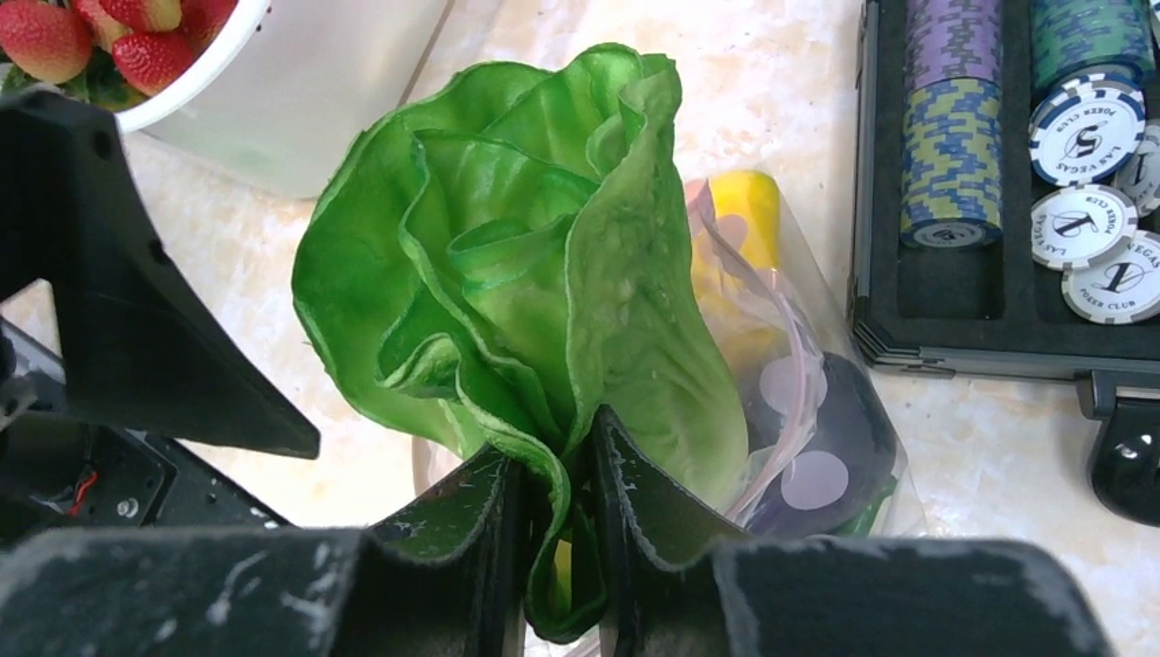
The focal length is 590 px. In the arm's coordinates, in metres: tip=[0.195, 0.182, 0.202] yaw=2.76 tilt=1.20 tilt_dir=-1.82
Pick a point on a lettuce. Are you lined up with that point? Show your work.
Lettuce: pixel (547, 274)
Spot straight below the gripper: (564, 414)
Offset right in the picture ≈ 0.008 m, after correcting for the viewing angle (in raw pixels, the point is left of the landing spot)
Offset up in the picture ≈ 0.023 m
Picture right, in the arm's axes = (cos(yaw), sin(yaw)) = (cos(2.76), sin(2.76)) = (-0.928, 0.372)
Picture up, in the arm's axes = (-sin(yaw), cos(yaw)) = (-0.372, -0.928)
Move = offset right × picture right + offset up × picture up = 0.008 × (-0.928, 0.372) + 0.023 × (-0.372, -0.928) = (-0.016, -0.018) m
Target = tip + move = (0.195, 0.182) + (-0.016, -0.018) = (0.179, 0.164) m
Length of the move = √((-0.016)² + (-0.018)²) = 0.024 m
Lined up (within 0.02 m)? 0.024 ≥ 0.02, so no
